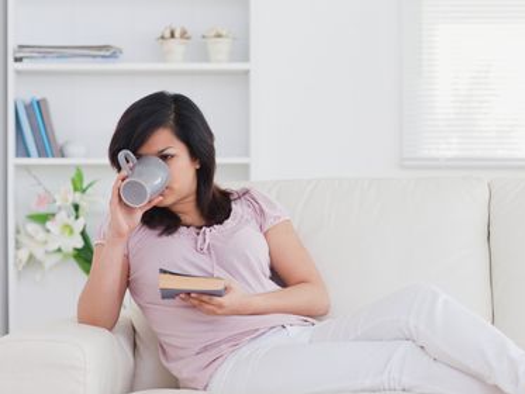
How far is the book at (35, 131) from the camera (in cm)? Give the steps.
Edge pixels: (29, 100), (44, 157)
Actual size ≈ 23.5 cm
Apparent size = √((44 − 29)² + (157 − 100)²) = 59 px
Focal length ≈ 1120 px
Distance = focal length × actual size ÷ apparent size = 1120 × 23.5 ÷ 59 = 446.1 cm
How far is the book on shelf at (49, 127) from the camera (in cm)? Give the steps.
Edge pixels: (41, 97), (57, 157)
Actual size ≈ 24.7 cm
Apparent size = √((57 − 41)² + (157 − 97)²) = 62 px
Distance = focal length × actual size ÷ apparent size = 1120 × 24.7 ÷ 62 = 446.2 cm
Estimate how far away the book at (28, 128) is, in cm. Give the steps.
Edge pixels: (18, 98), (33, 157)
Actual size ≈ 24.4 cm
Apparent size = √((33 − 18)² + (157 − 98)²) = 61 px
Distance = focal length × actual size ÷ apparent size = 1120 × 24.4 ÷ 61 = 448.0 cm
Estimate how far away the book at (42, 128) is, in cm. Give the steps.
Edge pixels: (35, 98), (49, 157)
Actual size ≈ 24.4 cm
Apparent size = √((49 − 35)² + (157 − 98)²) = 61 px
Distance = focal length × actual size ÷ apparent size = 1120 × 24.4 ÷ 61 = 448.0 cm
